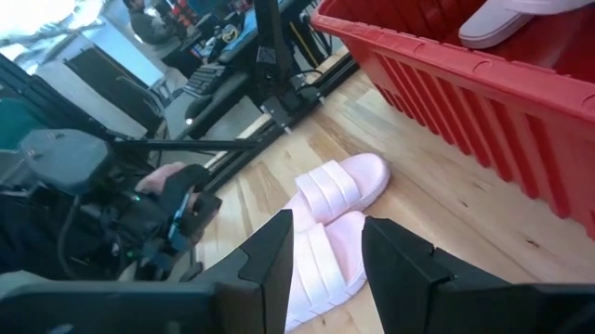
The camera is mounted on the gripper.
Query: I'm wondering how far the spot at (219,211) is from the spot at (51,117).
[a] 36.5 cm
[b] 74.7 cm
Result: a
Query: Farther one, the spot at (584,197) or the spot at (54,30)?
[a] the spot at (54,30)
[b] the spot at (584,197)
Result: a
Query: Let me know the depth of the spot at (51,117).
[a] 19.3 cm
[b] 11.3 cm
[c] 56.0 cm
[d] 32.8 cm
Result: c
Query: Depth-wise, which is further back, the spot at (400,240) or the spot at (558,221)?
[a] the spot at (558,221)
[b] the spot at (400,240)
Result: a
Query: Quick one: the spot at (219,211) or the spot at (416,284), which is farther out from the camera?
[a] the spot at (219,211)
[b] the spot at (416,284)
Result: a
